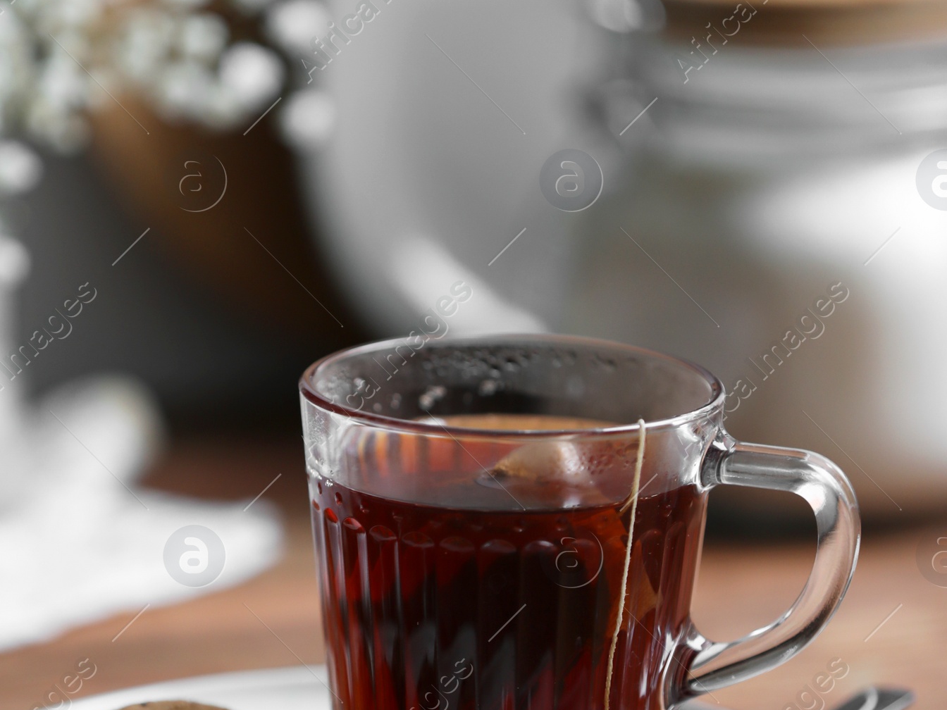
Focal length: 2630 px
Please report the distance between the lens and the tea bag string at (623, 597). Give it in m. I'd say 0.488 metres.
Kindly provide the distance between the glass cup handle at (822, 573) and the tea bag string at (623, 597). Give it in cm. Roughly 4.3 centimetres in a straight line.
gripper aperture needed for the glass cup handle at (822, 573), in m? I'd put it at 0.033 metres.
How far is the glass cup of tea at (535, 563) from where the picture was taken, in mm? Its depth is about 483 millimetres.
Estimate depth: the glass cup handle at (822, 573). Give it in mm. It's about 505 millimetres away.
